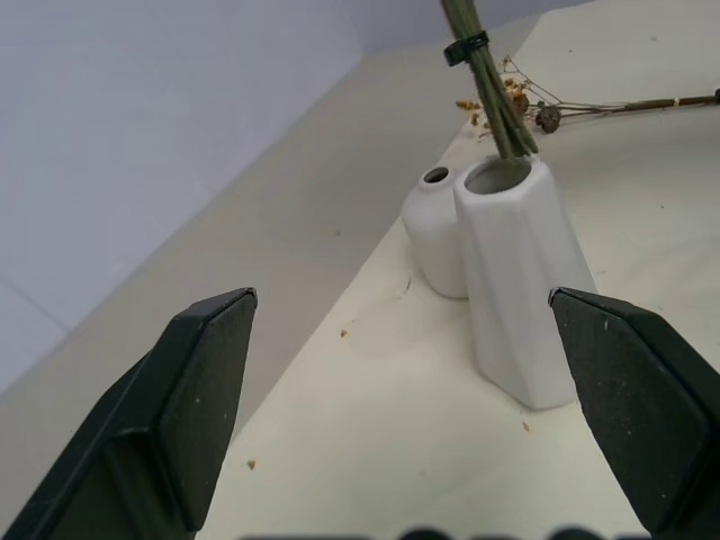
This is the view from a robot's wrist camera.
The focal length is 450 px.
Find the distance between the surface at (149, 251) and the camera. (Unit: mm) 678 mm
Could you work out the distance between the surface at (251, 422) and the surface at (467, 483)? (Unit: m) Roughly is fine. 0.17 m
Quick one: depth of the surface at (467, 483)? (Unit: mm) 236 mm
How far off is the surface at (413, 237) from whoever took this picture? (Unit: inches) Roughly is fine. 12 in
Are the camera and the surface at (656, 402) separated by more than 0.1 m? No
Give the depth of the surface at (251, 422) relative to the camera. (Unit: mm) 333 mm
